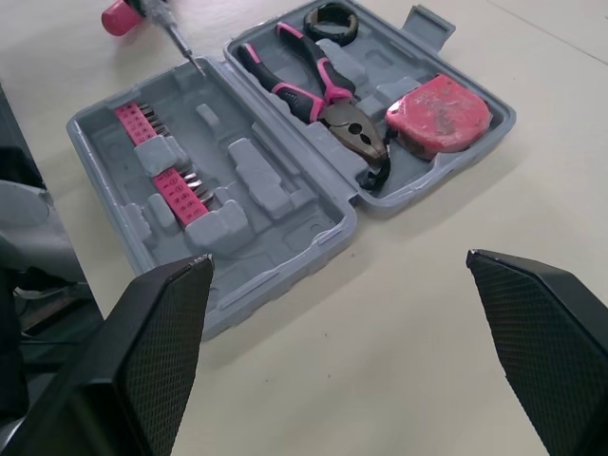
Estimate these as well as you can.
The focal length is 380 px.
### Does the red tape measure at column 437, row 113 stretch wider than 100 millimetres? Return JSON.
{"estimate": false}

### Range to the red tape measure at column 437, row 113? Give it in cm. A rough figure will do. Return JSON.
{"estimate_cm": 24}

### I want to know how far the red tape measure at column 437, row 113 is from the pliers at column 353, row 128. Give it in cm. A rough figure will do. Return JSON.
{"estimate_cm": 5}

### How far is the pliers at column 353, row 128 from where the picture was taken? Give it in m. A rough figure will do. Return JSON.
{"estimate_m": 0.25}

